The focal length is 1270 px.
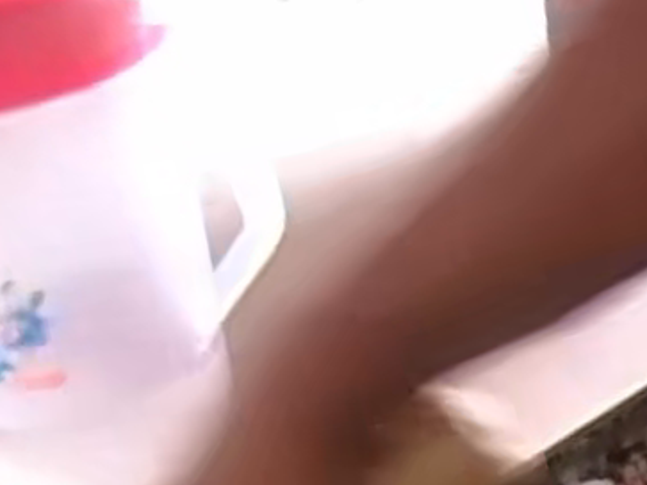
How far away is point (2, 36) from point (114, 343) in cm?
20.5

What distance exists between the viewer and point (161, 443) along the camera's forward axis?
0.639 m

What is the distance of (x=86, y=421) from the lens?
0.624m

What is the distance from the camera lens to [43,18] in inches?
19.74

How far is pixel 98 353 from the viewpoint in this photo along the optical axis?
0.639m

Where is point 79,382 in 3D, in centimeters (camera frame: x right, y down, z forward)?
(-11.7, 6.6, 61.8)

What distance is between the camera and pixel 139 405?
2.065ft

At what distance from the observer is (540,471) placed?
2.026 ft

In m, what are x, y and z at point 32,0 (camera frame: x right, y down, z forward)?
(-0.115, -0.096, 0.497)

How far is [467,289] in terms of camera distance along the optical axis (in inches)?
12.54

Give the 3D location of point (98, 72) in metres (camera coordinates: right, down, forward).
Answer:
(-0.094, -0.072, 0.532)

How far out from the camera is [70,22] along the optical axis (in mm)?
508

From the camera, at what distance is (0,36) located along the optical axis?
0.495m
